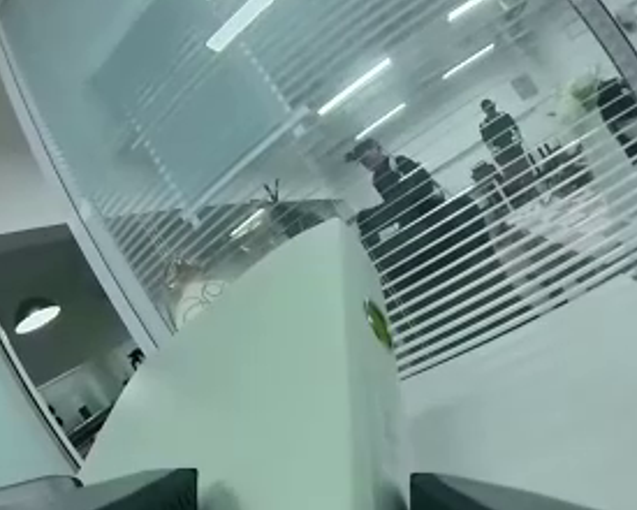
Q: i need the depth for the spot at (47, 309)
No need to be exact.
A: Roughly 257 cm.
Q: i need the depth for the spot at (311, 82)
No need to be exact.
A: Roughly 57 cm.
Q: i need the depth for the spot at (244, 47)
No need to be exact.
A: Roughly 59 cm.
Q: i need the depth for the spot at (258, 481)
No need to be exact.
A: Roughly 8 cm.
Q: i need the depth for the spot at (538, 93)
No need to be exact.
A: Roughly 46 cm.
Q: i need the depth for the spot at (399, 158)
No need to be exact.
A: Roughly 55 cm.
